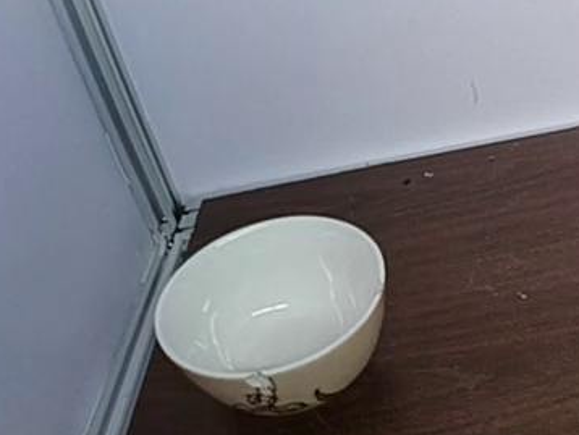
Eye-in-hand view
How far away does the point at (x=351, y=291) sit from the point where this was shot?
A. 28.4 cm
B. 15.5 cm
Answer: A.
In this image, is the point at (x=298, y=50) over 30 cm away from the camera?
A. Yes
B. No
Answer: A.
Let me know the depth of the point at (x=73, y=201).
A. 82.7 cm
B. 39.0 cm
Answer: B.
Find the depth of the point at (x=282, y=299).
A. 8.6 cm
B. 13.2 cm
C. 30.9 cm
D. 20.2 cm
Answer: C.
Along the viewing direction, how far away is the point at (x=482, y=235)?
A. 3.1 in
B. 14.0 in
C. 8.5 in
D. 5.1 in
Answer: B.
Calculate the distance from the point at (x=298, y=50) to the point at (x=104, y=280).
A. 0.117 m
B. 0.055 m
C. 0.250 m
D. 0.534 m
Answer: C.
